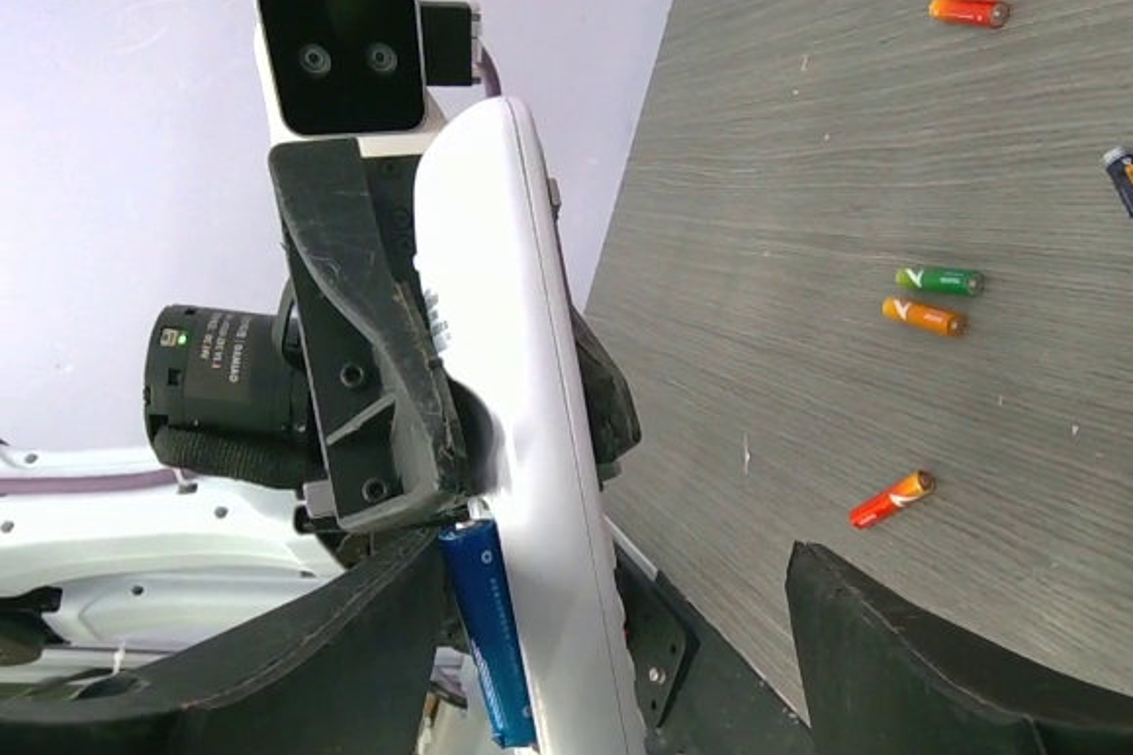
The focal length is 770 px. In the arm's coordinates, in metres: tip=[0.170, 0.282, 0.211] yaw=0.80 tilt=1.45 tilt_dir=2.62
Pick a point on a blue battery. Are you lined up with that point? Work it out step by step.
Blue battery: at (472, 544)
Spot straight below the gripper: (614, 553)
Gap right in the picture: about 0.002 m
Gap up in the picture: about -0.004 m
Picture right, in the arm's axes = (cos(yaw), sin(yaw)) = (cos(0.80), sin(0.80)) = (0.697, 0.717)
Picture up, in the arm's axes = (-sin(yaw), cos(yaw)) = (-0.717, 0.697)
Move = gap right * picture right + gap up * picture up = 0.002 * (0.697, 0.717) + (-0.004) * (-0.717, 0.697) = (0.004, -0.001) m
Goal = tip + move = (0.170, 0.282) + (0.004, -0.001) = (0.174, 0.281) m
Length of the move = sqrt(0.004^2 + (-0.001)^2) = 0.004 m
Lined up (within 0.02 m)? 0.004 < 0.02, so yes
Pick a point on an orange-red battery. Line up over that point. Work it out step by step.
Orange-red battery: at (920, 482)
Spot straight below the gripper: (614, 553)
Gap right in the picture: about -0.078 m (measured parallel to the ground, though from here the point appears right of the landing spot)
Gap up in the picture: about 0.080 m
Picture right, in the arm's axes = (cos(yaw), sin(yaw)) = (cos(0.80), sin(0.80)) = (0.697, 0.717)
Picture up, in the arm's axes = (-sin(yaw), cos(yaw)) = (-0.717, 0.697)
Move = gap right * picture right + gap up * picture up = -0.078 * (0.697, 0.717) + 0.080 * (-0.717, 0.697) = (-0.112, 0.000) m
Goal = tip + move = (0.170, 0.282) + (-0.112, 0.000) = (0.058, 0.282) m
Length of the move = sqrt((-0.112)^2 + 0.000^2) = 0.112 m
Already lined up (within 0.02 m)? 0.112 >= 0.02, so no
